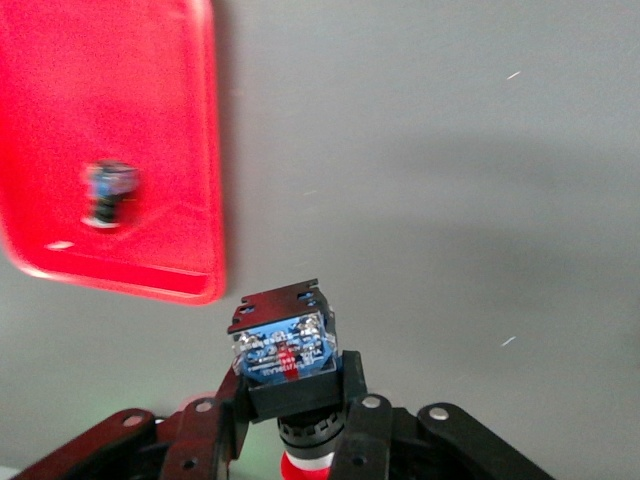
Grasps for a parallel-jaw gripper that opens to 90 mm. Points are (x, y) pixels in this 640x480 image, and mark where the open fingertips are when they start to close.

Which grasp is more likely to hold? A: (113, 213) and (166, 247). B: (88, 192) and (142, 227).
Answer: B

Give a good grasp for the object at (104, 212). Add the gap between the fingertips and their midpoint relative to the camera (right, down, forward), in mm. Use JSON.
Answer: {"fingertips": [[87, 184], [148, 199]], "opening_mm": 69, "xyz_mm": [-218, -55, 409]}

